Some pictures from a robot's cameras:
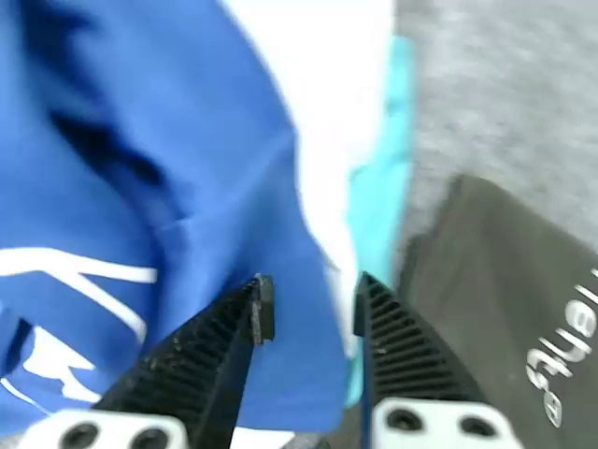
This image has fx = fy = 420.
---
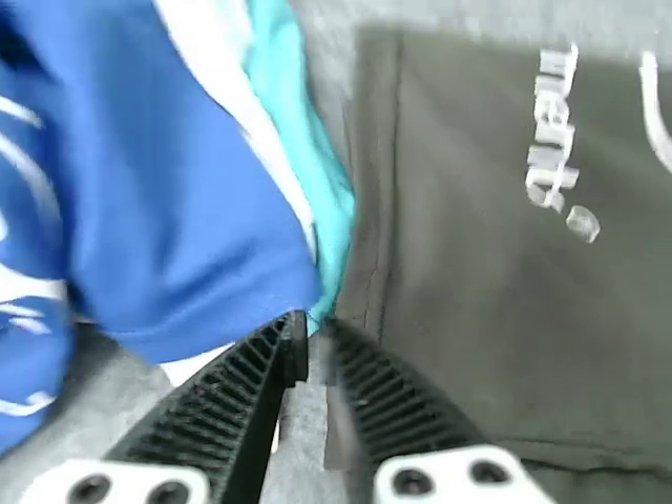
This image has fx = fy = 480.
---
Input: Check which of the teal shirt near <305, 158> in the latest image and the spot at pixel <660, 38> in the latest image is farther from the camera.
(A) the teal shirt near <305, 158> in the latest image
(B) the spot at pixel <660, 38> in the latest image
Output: B
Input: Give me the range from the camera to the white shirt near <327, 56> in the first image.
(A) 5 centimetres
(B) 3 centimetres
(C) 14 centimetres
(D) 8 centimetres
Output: C
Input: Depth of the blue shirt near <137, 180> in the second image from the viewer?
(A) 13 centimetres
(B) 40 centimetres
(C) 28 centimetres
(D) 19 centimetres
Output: A
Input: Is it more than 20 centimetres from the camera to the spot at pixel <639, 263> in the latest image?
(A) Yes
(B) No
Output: B
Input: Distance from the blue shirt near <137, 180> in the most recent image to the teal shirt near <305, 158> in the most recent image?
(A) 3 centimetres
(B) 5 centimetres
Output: B
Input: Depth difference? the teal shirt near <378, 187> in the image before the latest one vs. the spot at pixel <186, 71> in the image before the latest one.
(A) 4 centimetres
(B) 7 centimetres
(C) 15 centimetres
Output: A
